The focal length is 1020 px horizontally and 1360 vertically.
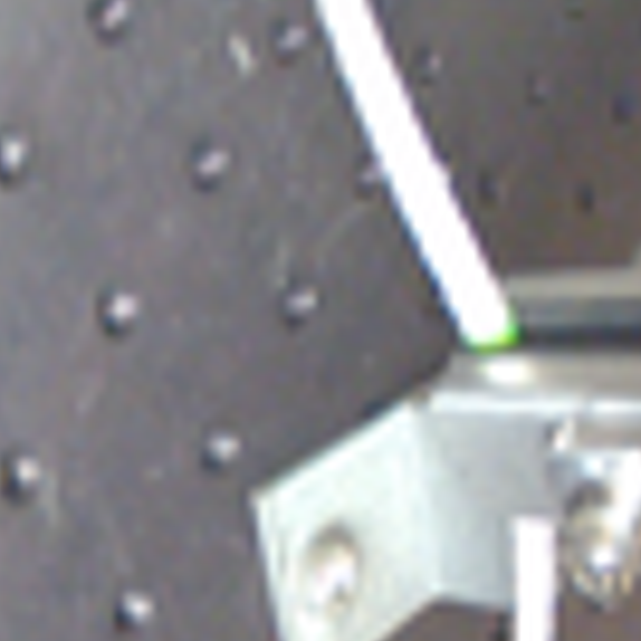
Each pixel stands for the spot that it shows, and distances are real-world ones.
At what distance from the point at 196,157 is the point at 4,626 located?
0.217ft

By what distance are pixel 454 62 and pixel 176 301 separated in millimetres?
78

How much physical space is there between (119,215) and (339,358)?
0.048 metres

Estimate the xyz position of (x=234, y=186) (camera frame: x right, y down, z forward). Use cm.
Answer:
(-1.5, -1.7, 17.3)

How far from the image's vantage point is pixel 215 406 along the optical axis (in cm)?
16.9

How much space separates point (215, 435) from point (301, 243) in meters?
0.031

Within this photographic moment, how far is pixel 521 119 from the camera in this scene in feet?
0.726

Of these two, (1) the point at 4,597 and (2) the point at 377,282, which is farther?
(2) the point at 377,282

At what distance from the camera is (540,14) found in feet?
0.748

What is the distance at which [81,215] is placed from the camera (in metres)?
0.155

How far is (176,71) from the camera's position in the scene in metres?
0.167

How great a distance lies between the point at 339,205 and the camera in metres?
0.187

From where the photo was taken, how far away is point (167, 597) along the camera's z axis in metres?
0.161

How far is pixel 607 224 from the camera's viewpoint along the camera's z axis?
0.240 m

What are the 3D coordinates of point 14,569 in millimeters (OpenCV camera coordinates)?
(-46, 28, 145)

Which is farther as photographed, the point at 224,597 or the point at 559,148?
the point at 559,148
